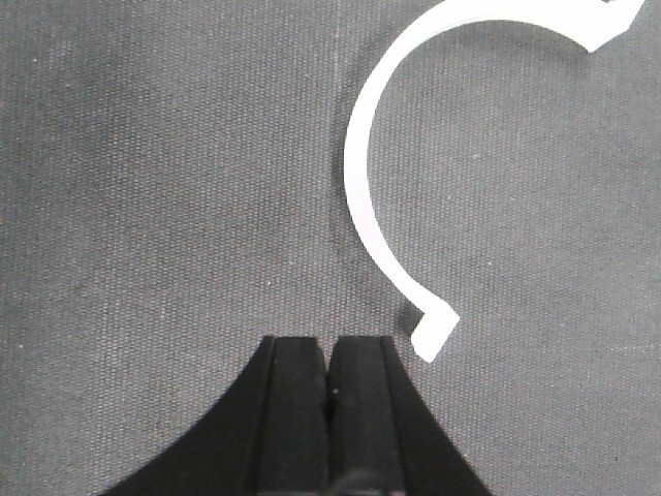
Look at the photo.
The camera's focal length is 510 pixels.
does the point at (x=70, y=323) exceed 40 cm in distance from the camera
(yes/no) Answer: No.
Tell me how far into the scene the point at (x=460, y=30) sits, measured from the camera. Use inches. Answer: 9.7 in.
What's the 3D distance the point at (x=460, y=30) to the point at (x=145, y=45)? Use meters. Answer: 0.147 m.
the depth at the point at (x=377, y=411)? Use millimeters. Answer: 83 mm.
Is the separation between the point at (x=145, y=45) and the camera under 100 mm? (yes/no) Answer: No.
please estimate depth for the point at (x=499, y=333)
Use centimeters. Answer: 25.1 cm.
